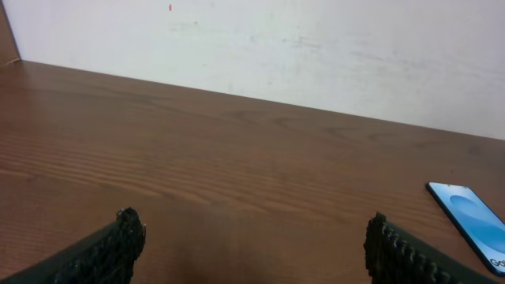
my fingertips and the phone @ x=477, y=223, less than 58 cm apart?
yes
